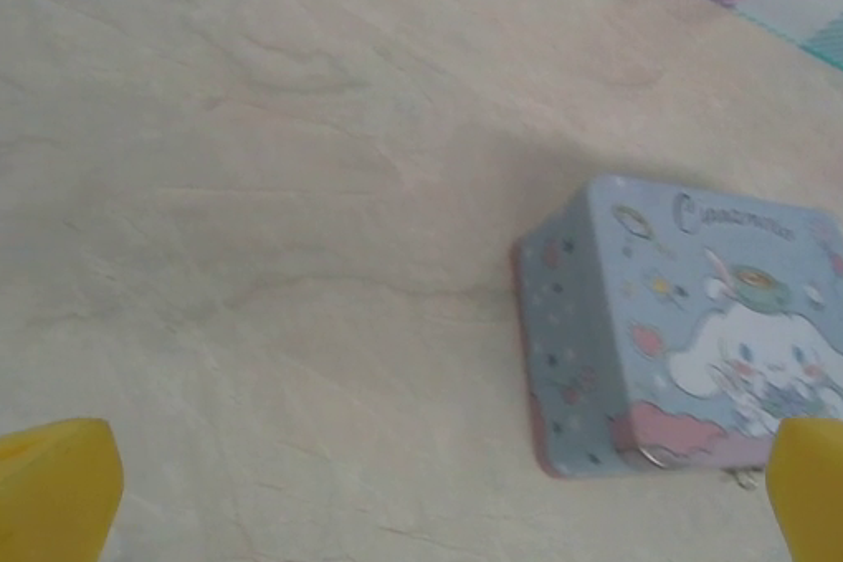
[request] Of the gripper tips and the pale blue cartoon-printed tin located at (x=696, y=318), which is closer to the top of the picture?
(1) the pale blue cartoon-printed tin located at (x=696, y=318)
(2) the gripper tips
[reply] (1)
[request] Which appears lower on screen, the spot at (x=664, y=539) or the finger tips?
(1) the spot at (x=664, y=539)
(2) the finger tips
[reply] (1)
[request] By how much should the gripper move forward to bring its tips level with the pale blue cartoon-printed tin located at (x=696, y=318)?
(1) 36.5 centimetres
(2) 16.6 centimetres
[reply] (2)
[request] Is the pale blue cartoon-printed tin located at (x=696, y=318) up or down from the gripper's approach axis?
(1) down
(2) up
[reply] (1)
